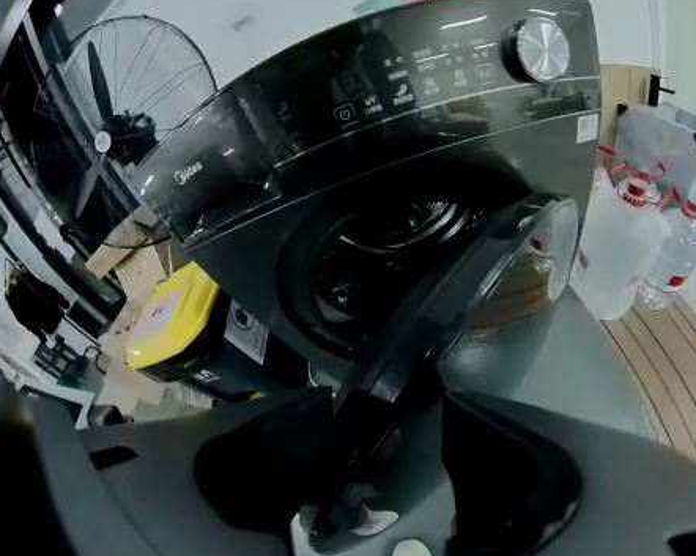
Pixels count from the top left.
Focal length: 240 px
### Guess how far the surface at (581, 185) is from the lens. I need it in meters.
It's about 0.21 metres away.

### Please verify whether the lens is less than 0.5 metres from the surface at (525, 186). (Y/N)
Y.

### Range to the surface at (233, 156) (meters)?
Somewhere near 0.22 metres.

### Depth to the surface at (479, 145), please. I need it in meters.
About 0.20 metres from the camera.

